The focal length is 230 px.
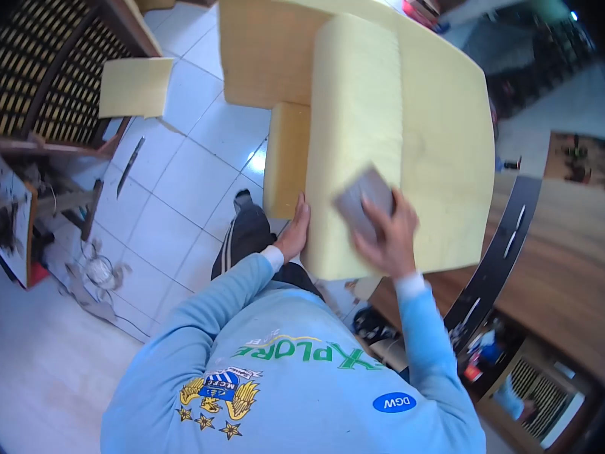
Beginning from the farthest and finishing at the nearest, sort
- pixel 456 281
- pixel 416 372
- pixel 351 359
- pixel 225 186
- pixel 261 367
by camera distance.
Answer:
pixel 225 186 → pixel 456 281 → pixel 416 372 → pixel 351 359 → pixel 261 367

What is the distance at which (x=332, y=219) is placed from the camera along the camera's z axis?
45.0cm

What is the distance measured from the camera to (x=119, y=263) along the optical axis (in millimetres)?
1166

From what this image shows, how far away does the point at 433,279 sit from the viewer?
994 millimetres

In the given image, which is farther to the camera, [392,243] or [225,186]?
[225,186]

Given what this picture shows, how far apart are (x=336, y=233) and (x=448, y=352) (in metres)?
0.33

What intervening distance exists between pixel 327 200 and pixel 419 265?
311 millimetres

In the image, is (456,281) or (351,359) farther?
(456,281)

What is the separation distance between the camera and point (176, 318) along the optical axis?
0.30 meters

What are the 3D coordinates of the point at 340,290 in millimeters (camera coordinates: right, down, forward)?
(263, 432, 1530)

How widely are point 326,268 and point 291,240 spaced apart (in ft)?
0.30

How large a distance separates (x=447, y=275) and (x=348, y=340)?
93.6 cm

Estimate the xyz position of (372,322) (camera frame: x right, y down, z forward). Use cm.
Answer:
(51.2, 67.9, 152.4)

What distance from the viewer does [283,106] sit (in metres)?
1.08

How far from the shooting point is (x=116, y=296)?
3.858ft

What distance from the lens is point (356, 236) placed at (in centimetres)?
43.5

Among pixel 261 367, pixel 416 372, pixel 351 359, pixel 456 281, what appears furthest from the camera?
pixel 456 281

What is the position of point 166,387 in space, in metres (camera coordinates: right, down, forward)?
(-0.130, 0.154, 0.155)

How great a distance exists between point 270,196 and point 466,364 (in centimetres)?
132.9

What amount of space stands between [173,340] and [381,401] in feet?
0.91

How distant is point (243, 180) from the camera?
1288mm

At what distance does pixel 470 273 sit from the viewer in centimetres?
94.8
